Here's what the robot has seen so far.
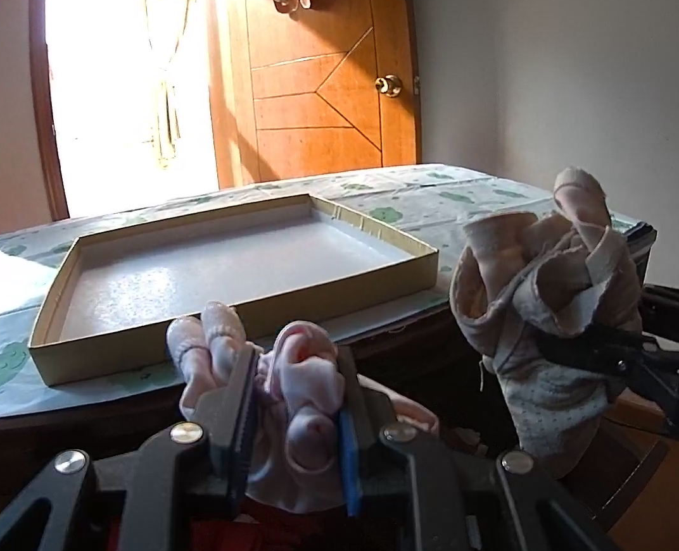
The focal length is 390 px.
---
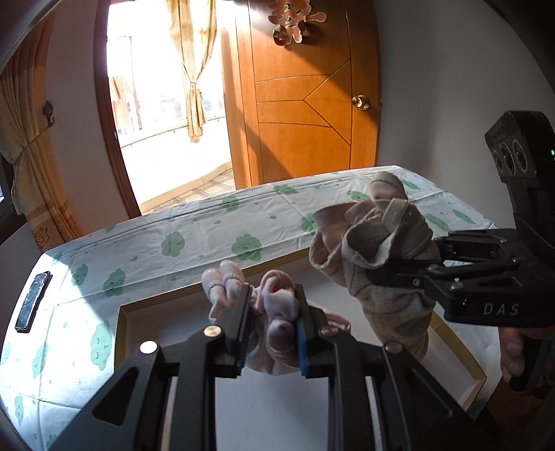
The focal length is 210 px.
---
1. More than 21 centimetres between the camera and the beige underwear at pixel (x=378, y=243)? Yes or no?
no
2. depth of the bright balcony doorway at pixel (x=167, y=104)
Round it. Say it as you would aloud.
one hundred ninety-eight centimetres
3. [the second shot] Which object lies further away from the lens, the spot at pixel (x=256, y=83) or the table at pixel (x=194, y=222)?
the spot at pixel (x=256, y=83)
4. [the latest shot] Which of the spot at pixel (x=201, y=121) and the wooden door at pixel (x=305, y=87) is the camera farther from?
the spot at pixel (x=201, y=121)
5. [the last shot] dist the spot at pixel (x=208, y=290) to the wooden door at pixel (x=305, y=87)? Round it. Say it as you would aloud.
ninety-seven centimetres
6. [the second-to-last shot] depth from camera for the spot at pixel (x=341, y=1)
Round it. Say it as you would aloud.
ninety-seven centimetres
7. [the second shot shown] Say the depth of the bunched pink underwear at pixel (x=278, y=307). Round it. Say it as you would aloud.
nine centimetres
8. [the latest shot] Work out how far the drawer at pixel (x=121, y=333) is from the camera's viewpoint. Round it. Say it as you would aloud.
seventeen centimetres
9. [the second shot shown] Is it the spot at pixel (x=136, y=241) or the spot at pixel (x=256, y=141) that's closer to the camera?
the spot at pixel (x=136, y=241)
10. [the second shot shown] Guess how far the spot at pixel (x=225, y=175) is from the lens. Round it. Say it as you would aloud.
two hundred ninety-seven centimetres
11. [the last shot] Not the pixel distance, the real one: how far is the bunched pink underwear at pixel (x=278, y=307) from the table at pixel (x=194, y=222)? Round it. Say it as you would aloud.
thirty-three centimetres
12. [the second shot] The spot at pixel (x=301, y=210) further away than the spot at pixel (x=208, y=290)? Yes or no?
yes
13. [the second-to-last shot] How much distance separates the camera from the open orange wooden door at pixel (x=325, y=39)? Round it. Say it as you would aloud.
one hundred six centimetres
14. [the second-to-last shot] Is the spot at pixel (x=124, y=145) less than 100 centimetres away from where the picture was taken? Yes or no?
no
